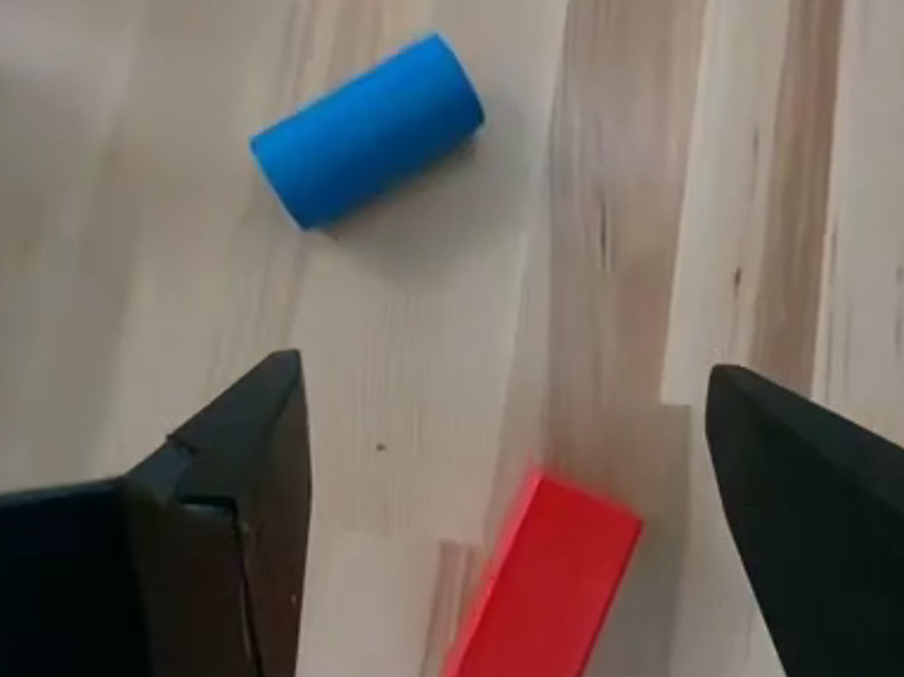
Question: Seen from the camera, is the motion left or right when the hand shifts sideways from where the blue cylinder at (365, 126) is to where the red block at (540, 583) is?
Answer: Right

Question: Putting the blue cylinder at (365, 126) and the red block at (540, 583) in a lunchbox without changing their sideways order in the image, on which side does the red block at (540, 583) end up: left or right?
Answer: Right

